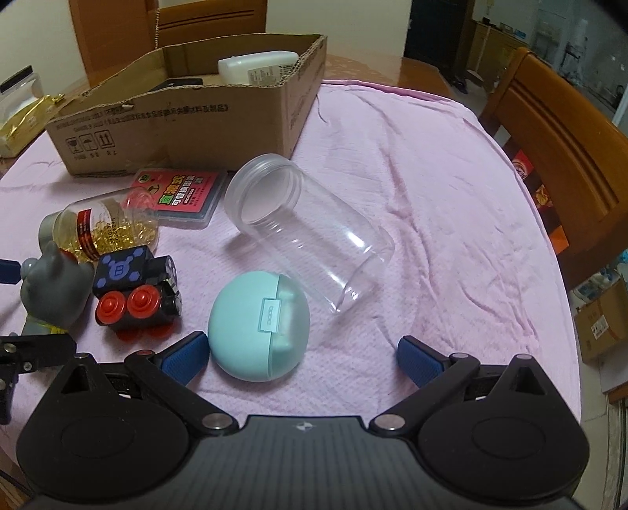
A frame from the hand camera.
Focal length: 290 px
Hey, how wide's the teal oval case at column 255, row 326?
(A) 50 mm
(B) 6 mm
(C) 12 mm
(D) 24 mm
A
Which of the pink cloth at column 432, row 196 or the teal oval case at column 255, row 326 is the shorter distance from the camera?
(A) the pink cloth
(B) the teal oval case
B
